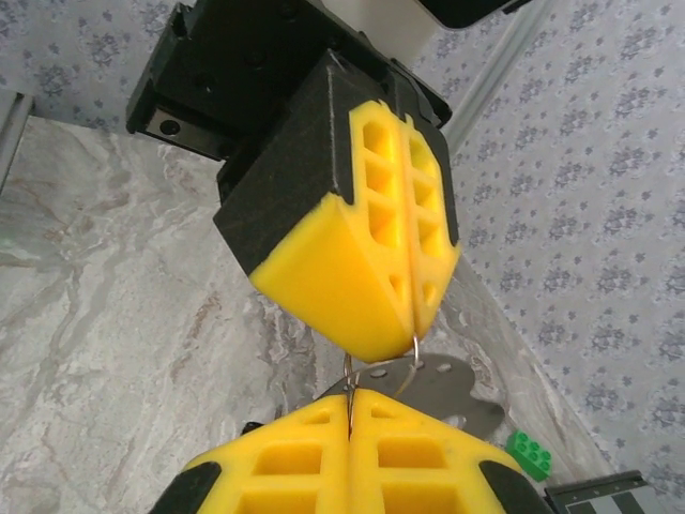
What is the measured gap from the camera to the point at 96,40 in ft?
1.880

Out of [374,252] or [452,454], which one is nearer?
[452,454]

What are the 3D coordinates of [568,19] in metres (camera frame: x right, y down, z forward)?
(0.384, -0.406, 0.706)

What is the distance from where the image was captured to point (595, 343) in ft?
2.037

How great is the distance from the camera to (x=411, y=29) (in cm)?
13.0

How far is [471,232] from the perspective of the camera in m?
0.845

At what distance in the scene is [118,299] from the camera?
419 millimetres

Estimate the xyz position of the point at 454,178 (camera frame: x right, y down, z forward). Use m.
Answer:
(0.237, -0.170, 0.899)

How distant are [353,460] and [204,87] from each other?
0.343ft

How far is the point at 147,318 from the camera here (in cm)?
41.8

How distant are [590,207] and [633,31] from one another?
265mm

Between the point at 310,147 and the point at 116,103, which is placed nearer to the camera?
the point at 310,147

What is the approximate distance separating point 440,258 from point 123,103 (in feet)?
2.254

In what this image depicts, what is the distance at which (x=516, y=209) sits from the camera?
0.761 m

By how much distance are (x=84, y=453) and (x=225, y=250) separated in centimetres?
27.9

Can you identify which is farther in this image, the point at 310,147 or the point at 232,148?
the point at 232,148

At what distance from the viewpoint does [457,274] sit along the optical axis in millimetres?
760
